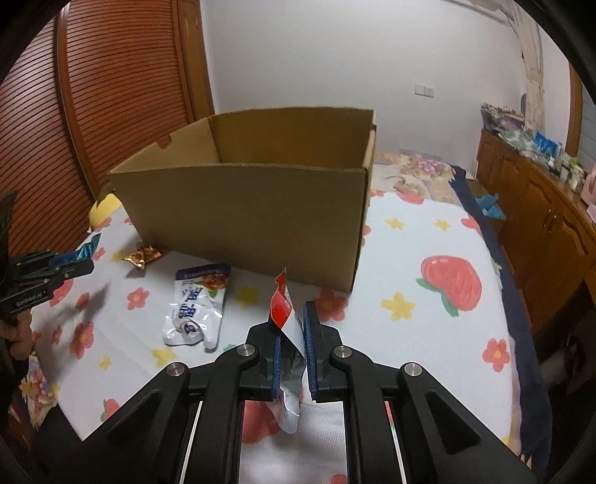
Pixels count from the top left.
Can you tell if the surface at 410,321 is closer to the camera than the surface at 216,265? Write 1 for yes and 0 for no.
1
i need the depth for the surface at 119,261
I'd say 10.9 in.
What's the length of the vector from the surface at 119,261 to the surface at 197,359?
approx 8.7 in
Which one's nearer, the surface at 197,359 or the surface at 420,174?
That's the surface at 197,359.
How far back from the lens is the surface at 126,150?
Looks like 29.9 in.
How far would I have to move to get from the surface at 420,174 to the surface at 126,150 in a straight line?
The distance is about 56.0 in.
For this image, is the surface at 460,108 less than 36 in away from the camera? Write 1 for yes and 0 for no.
0
